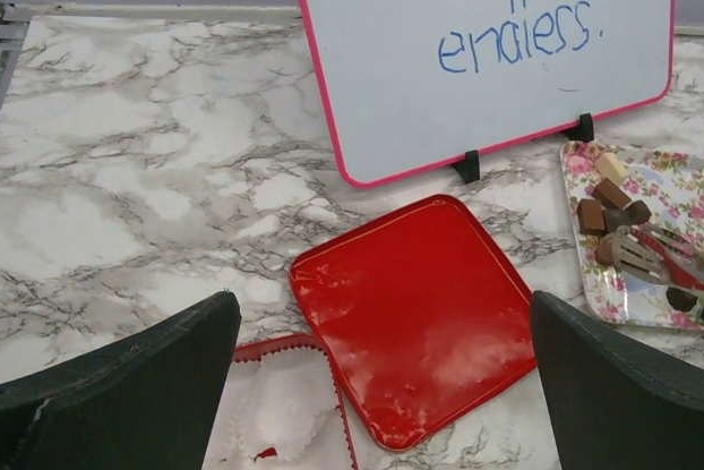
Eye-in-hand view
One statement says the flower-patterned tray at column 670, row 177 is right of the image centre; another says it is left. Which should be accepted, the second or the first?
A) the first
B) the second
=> A)
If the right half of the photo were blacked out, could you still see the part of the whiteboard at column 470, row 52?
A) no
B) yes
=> A)
